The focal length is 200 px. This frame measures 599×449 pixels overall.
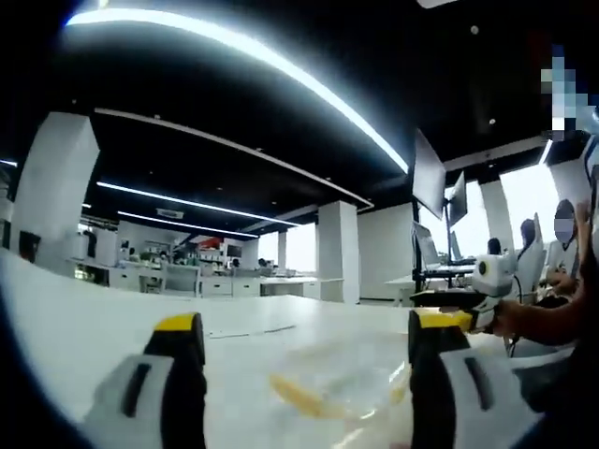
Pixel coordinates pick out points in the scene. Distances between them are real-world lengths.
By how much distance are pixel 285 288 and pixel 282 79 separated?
3.24 meters

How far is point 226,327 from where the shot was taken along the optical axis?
1.633 feet

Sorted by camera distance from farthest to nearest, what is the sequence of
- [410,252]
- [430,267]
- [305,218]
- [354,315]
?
[305,218] → [410,252] → [430,267] → [354,315]

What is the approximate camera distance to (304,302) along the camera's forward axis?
1048 millimetres

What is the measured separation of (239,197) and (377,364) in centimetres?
490.1

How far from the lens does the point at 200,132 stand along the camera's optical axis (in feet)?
7.62

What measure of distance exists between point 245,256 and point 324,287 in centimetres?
300.2

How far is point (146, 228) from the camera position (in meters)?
5.50

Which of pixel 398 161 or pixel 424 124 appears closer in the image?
pixel 424 124

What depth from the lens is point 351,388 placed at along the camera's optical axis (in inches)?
4.68

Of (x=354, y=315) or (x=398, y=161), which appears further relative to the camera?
(x=398, y=161)

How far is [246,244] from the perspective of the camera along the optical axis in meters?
6.39

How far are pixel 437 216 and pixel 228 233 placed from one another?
6.35 m

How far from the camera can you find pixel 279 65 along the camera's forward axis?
4.387 feet

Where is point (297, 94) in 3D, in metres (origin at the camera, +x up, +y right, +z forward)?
(1.577, -0.082, 2.028)

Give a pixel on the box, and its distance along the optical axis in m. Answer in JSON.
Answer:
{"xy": [342, 388], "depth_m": 0.121}

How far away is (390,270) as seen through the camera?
4.84 metres

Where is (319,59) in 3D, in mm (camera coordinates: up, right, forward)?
(1704, 162, 1517)
